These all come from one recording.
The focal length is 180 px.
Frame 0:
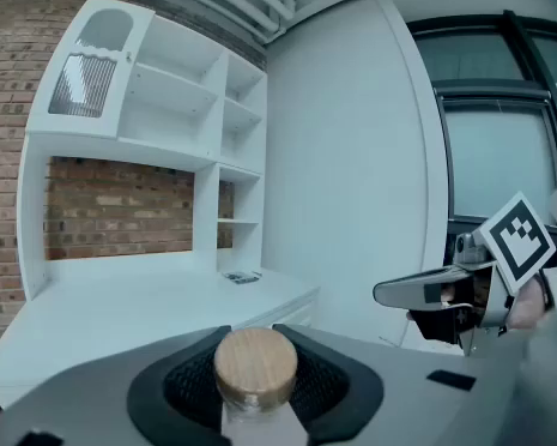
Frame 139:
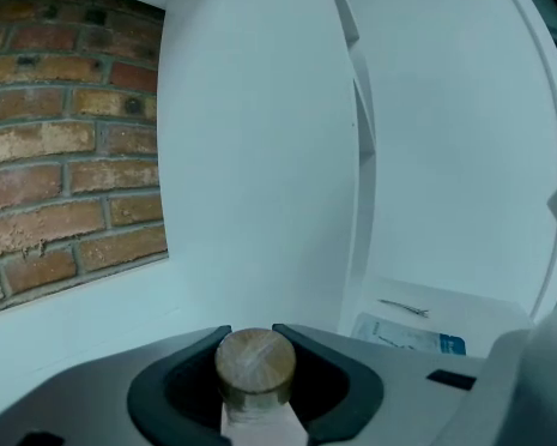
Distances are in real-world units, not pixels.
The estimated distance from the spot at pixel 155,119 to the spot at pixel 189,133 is 178 mm.
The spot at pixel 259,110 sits 121 mm from the camera.
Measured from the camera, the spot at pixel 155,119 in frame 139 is 251 mm away.
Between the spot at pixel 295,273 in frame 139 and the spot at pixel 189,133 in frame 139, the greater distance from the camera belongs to the spot at pixel 189,133 in frame 139.
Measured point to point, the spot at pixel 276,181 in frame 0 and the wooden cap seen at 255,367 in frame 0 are 1072 mm apart.
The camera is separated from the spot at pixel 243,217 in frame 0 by 1021 mm.
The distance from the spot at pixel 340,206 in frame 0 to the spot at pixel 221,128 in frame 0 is 650 mm.
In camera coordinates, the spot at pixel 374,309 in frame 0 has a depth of 724 mm.
